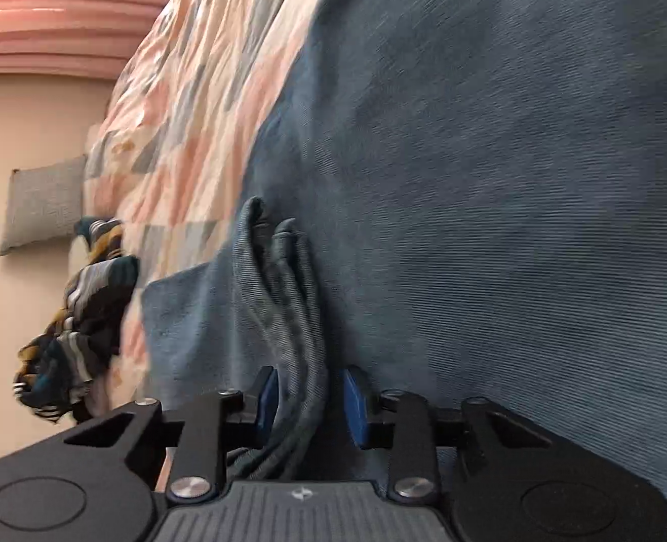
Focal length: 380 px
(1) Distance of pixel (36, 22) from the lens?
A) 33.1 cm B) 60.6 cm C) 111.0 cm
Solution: C
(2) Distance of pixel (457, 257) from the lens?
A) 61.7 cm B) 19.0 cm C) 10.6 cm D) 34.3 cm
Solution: C
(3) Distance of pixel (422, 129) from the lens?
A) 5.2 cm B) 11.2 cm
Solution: B
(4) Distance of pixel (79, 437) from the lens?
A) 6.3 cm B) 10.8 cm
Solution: A
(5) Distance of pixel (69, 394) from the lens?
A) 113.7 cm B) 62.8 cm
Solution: B
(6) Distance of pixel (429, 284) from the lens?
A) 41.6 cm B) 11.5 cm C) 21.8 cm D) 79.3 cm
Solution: B
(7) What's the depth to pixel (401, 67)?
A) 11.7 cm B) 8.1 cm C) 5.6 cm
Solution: A
